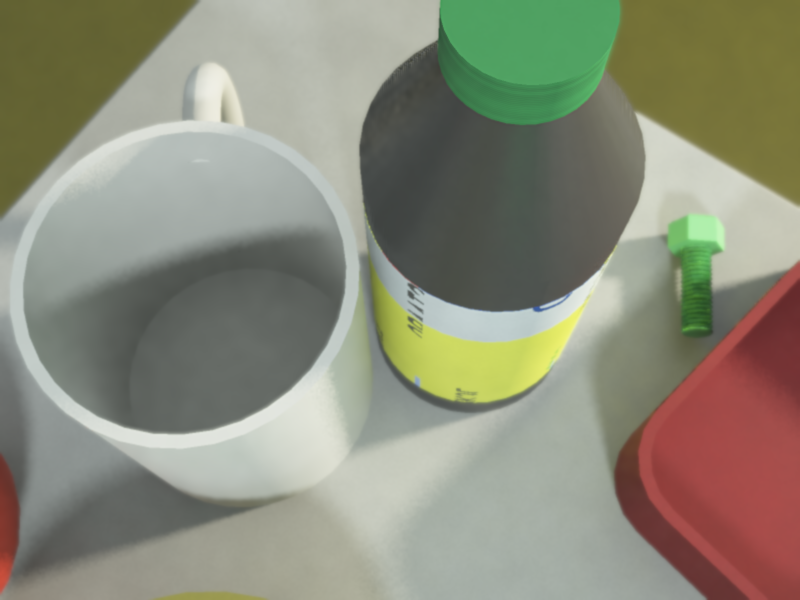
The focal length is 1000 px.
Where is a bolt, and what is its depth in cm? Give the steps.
Position in the image: (696, 269)
Opposite edges: (696, 215), (696, 337)
Size in the image = 337 - 215 = 122 px
Actual size ≈ 3.9 cm
Depth = focal length * actual size / size in the image = 1000 * 3.9 / 122 = 32.0 cm
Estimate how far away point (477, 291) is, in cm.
20.9
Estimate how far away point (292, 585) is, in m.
0.299
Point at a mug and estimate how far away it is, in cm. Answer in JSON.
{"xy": [200, 304], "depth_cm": 32.4}
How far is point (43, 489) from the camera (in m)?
0.309
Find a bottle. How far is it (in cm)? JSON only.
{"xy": [495, 195], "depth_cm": 18.9}
